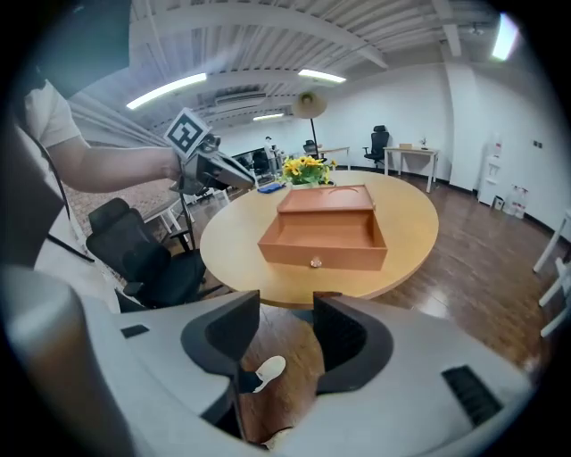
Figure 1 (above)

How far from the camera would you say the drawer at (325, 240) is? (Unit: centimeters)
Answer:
29.8 cm.
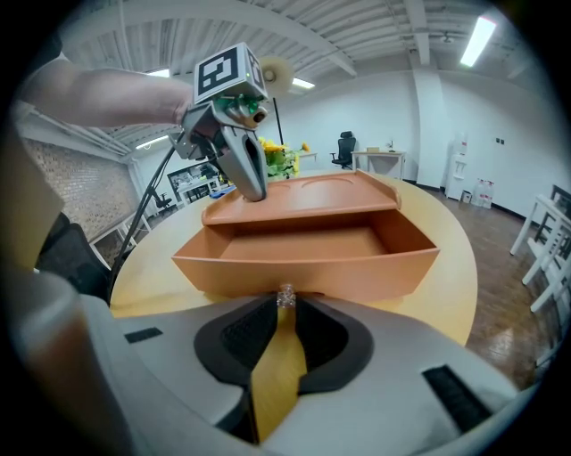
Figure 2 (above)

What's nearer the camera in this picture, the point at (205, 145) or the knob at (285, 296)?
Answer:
The knob at (285, 296).
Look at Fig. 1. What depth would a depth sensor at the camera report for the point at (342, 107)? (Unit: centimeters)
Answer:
293.8 cm.
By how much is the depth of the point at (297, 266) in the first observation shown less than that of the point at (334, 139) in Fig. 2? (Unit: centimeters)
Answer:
290.9 cm.
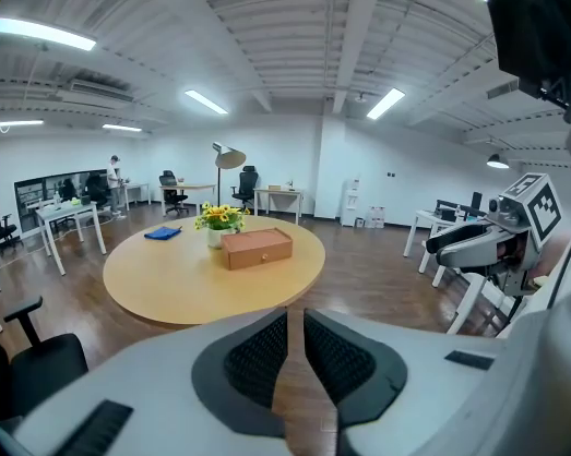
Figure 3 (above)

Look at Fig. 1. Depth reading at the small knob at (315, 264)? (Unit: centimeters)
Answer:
23.9 cm.
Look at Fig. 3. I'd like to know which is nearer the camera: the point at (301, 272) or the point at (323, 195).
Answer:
The point at (301, 272).
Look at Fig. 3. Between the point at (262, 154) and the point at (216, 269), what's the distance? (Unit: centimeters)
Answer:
416.4 cm.
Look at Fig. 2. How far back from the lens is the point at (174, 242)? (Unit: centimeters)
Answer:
29.1 cm.
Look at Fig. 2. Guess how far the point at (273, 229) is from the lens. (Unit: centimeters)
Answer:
22.7 cm.
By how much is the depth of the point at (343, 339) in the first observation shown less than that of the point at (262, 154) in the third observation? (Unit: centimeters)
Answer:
407.6 cm.
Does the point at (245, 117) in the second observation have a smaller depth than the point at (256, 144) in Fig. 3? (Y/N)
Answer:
Y.
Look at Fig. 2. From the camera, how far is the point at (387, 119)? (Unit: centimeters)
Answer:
220.2 cm.
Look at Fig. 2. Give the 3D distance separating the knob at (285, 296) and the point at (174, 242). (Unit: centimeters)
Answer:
35.0 cm.
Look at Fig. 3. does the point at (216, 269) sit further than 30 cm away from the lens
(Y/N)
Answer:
Y.
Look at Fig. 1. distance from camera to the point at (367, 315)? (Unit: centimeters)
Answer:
6.0 cm.
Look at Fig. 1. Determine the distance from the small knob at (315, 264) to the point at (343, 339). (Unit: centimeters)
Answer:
17.6 cm.
